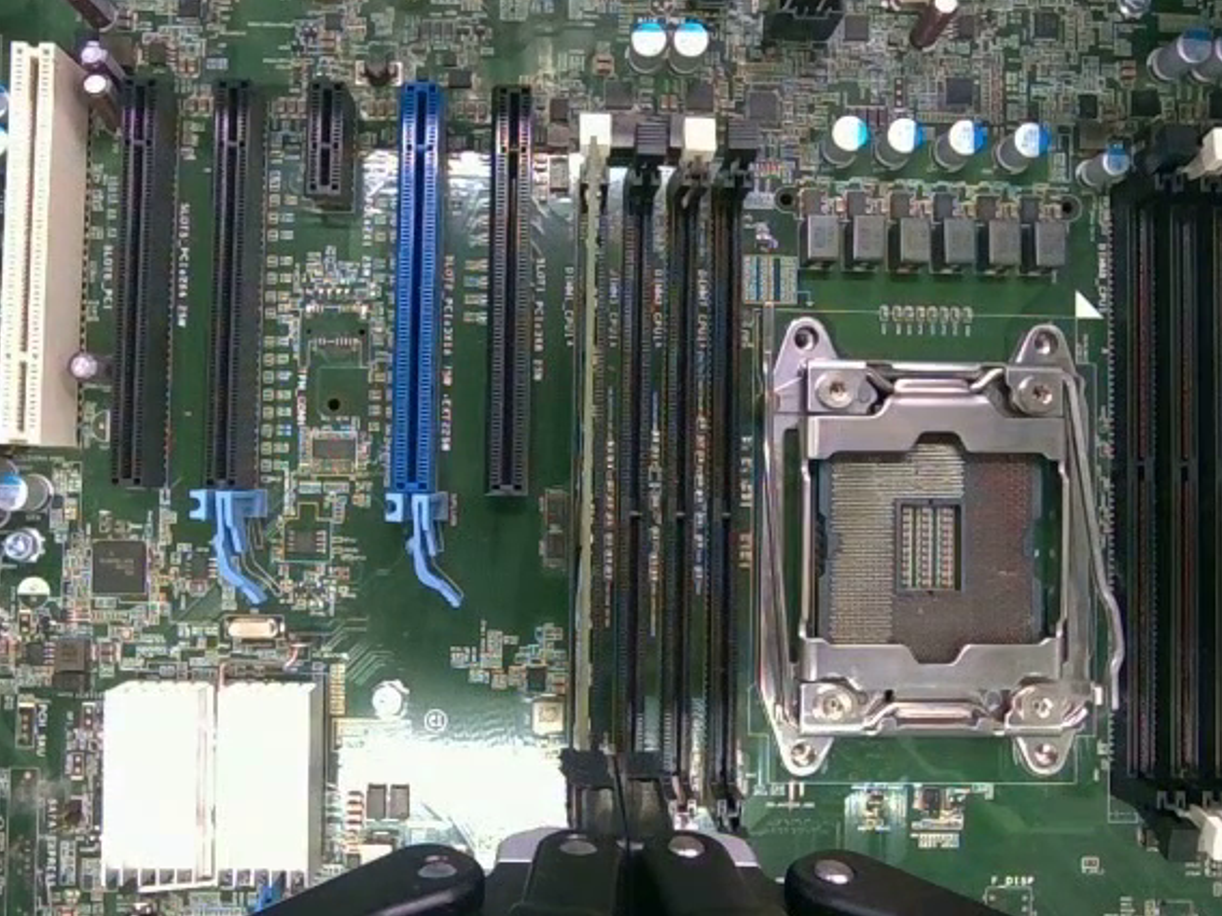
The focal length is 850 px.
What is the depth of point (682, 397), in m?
0.192
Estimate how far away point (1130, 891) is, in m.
0.193
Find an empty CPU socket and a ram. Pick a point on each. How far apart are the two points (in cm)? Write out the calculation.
Empty CPU socket: pixel (934, 526), depth: about 19.1 cm
Ram: pixel (591, 455), depth: about 18.9 cm
Difference in the image plane: about 7.9 cm
Depth difference = 19.1 - 18.9 = 0.2 cm
Distance = sqrt(difference in the image plane^2 + depth difference^2) = sqrt(7.9^2 + 0.2^2) = 7.9 cm
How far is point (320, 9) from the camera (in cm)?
19.5
